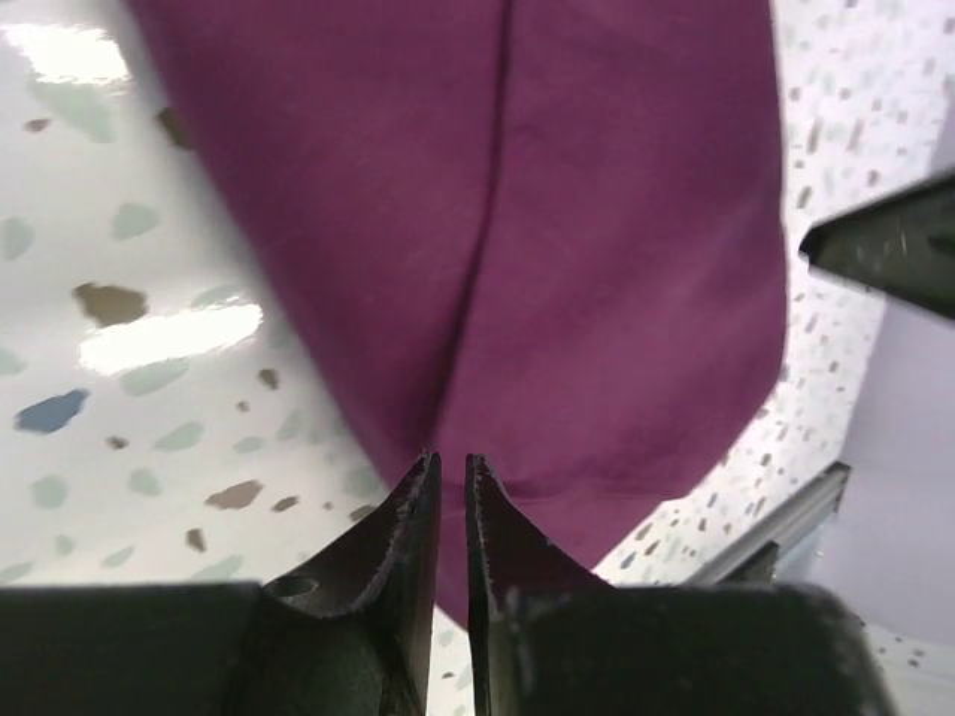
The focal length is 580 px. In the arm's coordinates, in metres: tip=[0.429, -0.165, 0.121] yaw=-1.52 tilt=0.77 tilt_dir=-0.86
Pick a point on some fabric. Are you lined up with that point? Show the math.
Fabric: at (505, 208)
Spot straight below the gripper: (340, 372)
Error right in the picture ≈ 0.063 m
Error up in the picture ≈ 0.050 m
Picture right, in the arm's axes = (cos(yaw), sin(yaw)) = (cos(-1.52), sin(-1.52)) = (0.051, -0.999)
Picture up, in the arm's axes = (-sin(yaw), cos(yaw)) = (0.999, 0.051)
Move = error right * picture right + error up * picture up = 0.063 * (0.051, -0.999) + 0.050 * (0.999, 0.051) = (0.053, -0.060) m
New position = tip + move = (0.429, -0.165) + (0.053, -0.060) = (0.482, -0.225) m
Distance to move = sqrt(0.053^2 + (-0.060)^2) = 0.080 m
Lined up (within 0.02 m)? 0.080 >= 0.02, so no
